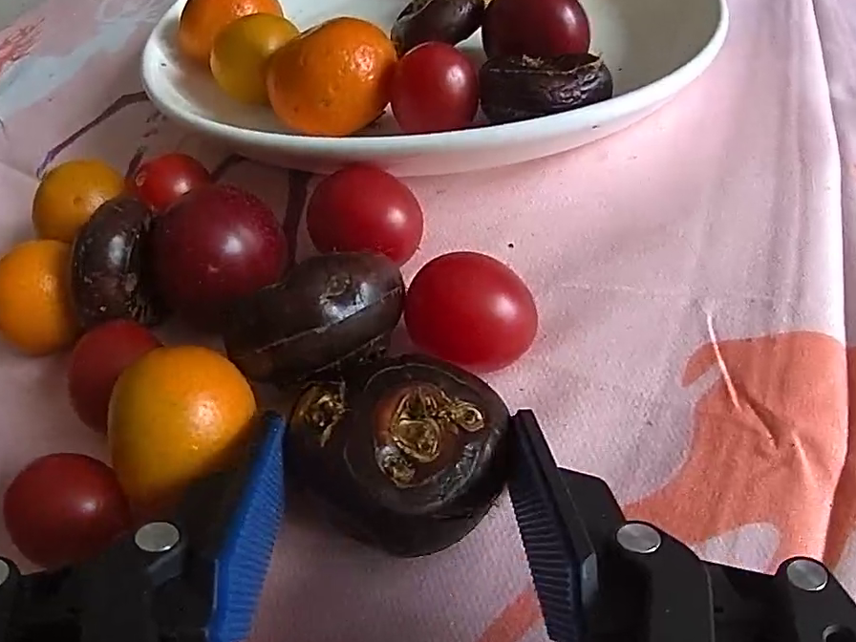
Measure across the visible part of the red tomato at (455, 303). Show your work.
True span ≈ 3.1 cm
Edges: (408, 286), (535, 333)
Apparent span = √((535 − 408)² + (333 − 286)²) = 135 px
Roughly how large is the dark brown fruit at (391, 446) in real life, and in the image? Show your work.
True span ≈ 4.5 cm
Edges: (294, 406), (500, 491)
Apparent span = √((500 − 294)² + (491 − 406)²) = 223 px
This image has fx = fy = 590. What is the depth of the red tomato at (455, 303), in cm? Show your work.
Distance from the camera = focal length × true span / apparent span = 590 × 3.1 / 135 = 13.5 cm
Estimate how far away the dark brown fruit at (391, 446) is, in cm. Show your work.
Distance from the camera = focal length × true span / apparent span = 590 × 4.5 / 223 = 11.9 cm
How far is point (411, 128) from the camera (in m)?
0.183
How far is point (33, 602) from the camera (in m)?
0.062
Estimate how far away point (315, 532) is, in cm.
11.9
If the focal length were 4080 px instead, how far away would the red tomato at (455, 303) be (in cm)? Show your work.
Distance from the camera = focal length × true span / apparent span = 4080 × 3.1 / 135 = 93.7 cm
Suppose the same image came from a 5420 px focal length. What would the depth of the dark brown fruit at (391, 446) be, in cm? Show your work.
Distance from the camera = focal length × true span / apparent span = 5420 × 4.5 / 223 = 109.4 cm
